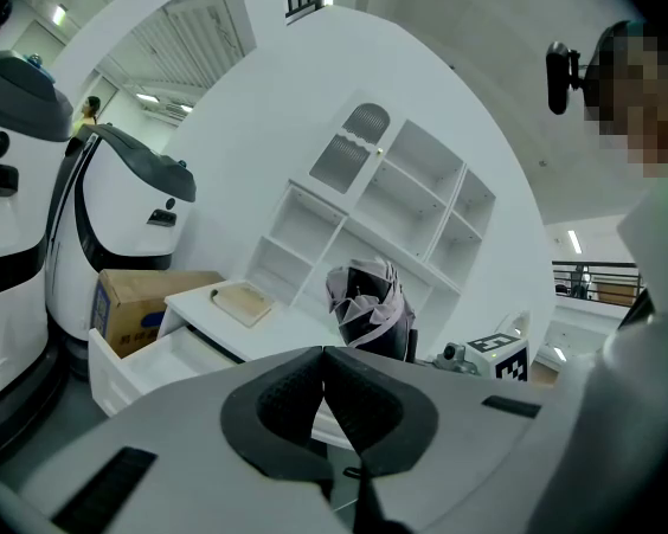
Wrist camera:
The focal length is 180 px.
Range to the umbrella? (Use N/A if it's out of view.)

about 0.166 meters

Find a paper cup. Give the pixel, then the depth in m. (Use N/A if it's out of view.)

N/A

Is the spot at pixel (454, 235) further away from the camera than the spot at pixel (156, 232)?

yes

Out of the spot at pixel (368, 316) and the spot at pixel (419, 316), which one is the farther away?

the spot at pixel (419, 316)

